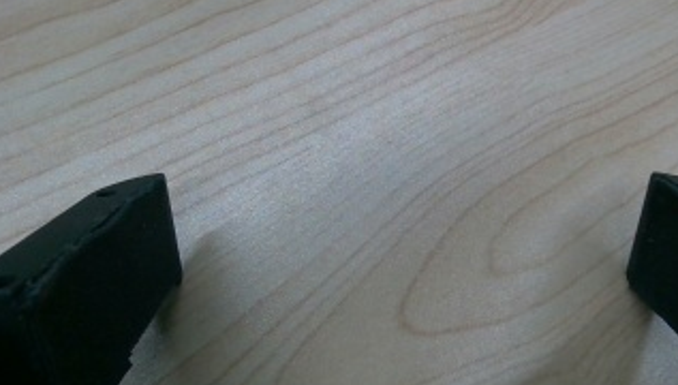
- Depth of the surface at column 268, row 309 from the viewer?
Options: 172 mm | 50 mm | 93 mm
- 93 mm
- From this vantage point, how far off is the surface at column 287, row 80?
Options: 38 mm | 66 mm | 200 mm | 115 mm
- 115 mm
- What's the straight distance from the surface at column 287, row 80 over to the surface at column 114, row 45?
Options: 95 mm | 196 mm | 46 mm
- 46 mm
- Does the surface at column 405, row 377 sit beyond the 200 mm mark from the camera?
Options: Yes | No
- No
